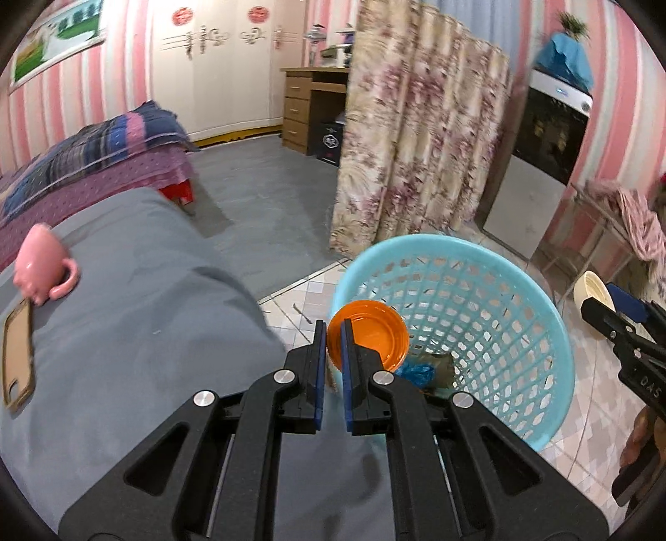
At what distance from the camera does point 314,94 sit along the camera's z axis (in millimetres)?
1606

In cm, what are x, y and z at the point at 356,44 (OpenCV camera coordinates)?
(6.3, -57.4, 48.6)

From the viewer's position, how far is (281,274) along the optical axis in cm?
92.4

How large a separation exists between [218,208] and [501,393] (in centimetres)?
136.1

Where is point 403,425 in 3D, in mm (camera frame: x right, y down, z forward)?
(18, 40, 53)

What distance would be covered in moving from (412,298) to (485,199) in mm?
1362

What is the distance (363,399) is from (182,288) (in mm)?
186

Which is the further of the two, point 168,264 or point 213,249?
point 213,249

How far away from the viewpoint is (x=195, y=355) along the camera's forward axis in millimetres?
156

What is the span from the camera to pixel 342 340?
0.103 m

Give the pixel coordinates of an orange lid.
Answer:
[369, 339]

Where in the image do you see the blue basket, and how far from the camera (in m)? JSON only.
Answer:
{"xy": [520, 300], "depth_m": 0.241}

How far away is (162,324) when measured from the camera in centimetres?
16.7

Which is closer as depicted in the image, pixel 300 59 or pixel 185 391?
pixel 185 391

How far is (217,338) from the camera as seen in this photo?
0.171 metres

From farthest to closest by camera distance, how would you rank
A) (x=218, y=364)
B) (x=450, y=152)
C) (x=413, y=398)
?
(x=450, y=152) > (x=218, y=364) > (x=413, y=398)

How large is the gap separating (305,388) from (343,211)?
76.8 centimetres

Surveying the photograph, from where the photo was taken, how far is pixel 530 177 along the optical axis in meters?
0.953

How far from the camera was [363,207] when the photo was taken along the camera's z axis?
773mm
